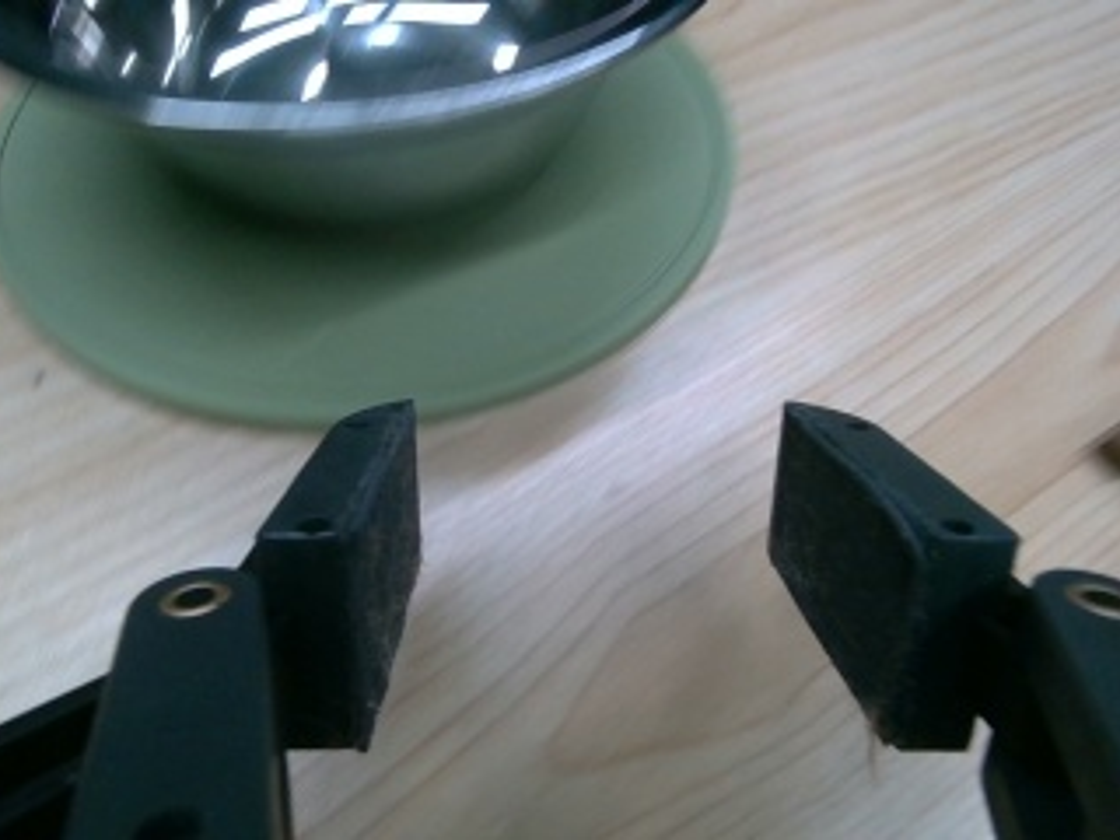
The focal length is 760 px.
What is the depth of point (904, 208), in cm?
16.1
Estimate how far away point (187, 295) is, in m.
0.14
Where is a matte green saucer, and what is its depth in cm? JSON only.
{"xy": [267, 323], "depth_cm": 13.6}
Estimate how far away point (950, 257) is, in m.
0.15
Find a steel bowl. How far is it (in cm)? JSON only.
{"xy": [348, 110], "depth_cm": 9.4}
